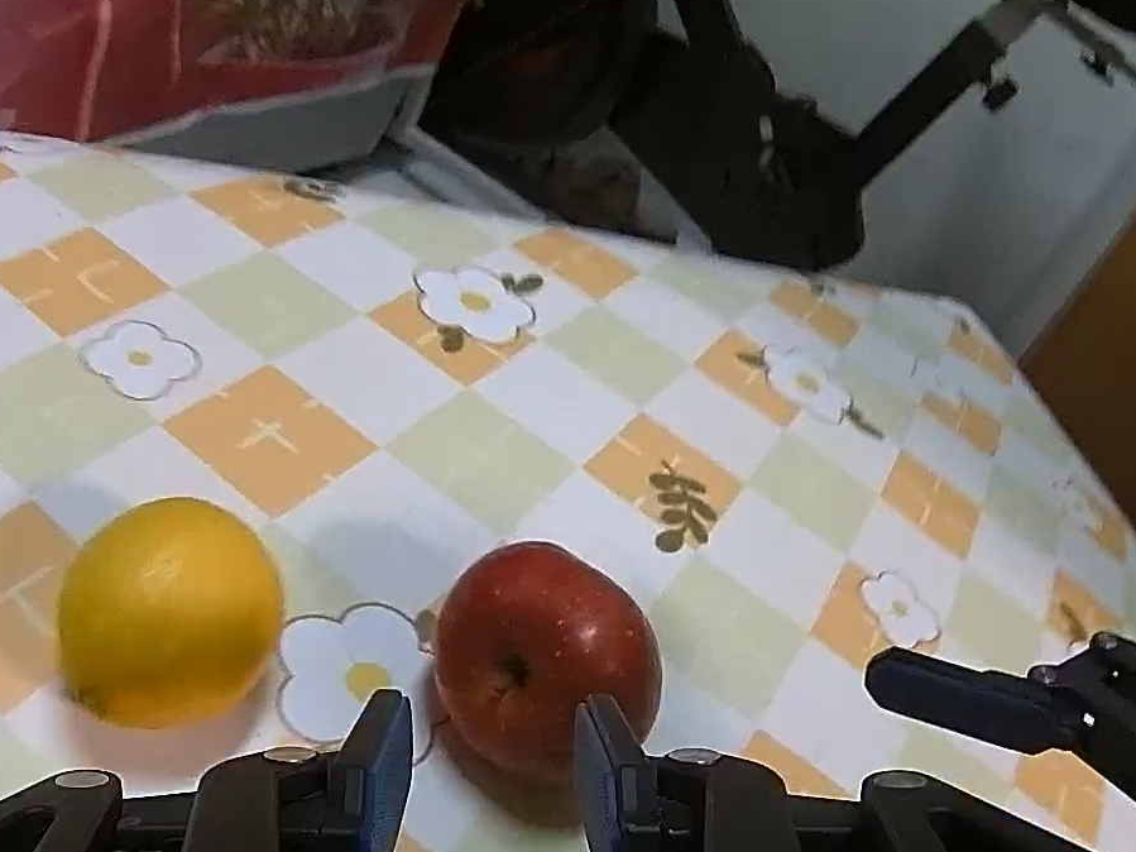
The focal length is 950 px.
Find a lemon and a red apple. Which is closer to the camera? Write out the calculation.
Lemon: at (175, 598), depth ~ 21.4 cm
Red apple: at (540, 632), depth ~ 24.3 cm
Depths: 21.4 < 24.3
Closer: lemon
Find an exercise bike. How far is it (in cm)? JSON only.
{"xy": [560, 51], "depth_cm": 126.4}
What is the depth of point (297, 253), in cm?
40.1
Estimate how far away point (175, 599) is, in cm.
21.4
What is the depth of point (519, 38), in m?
1.276
